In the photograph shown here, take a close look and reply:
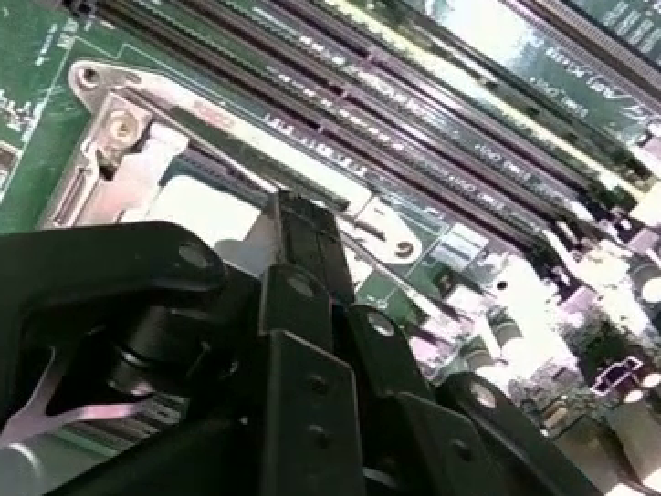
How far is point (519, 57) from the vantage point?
0.583 feet

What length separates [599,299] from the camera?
0.22 meters

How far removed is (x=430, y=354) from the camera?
0.21 m

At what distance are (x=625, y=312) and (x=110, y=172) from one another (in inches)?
5.99

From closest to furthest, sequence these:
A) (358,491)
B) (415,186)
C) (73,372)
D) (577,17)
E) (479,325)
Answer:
(358,491) < (73,372) < (577,17) < (415,186) < (479,325)

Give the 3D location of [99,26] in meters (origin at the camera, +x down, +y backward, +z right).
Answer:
(-0.051, -0.163, -0.053)

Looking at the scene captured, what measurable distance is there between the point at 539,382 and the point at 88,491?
189 mm

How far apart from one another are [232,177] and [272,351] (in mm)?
95

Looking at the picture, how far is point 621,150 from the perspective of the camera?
0.19 meters

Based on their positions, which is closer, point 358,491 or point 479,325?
point 358,491

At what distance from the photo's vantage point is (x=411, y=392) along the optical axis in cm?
11.2

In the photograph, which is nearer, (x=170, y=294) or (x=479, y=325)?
(x=170, y=294)

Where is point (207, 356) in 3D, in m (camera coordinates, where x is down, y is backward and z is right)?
(0.017, -0.109, -0.019)

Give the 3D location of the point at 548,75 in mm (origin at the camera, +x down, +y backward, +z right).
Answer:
(-41, -181, 51)

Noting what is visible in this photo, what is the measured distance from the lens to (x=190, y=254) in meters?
0.11

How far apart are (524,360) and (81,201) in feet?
0.46

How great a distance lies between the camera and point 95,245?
101 millimetres

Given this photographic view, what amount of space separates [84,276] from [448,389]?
0.06m

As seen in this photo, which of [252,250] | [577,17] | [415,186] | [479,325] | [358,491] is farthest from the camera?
[479,325]

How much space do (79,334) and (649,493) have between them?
19.3 cm

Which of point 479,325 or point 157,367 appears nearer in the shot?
point 157,367

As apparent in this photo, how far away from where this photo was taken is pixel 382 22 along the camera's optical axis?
6.62 inches

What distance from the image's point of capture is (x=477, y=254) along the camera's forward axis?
20.6 cm
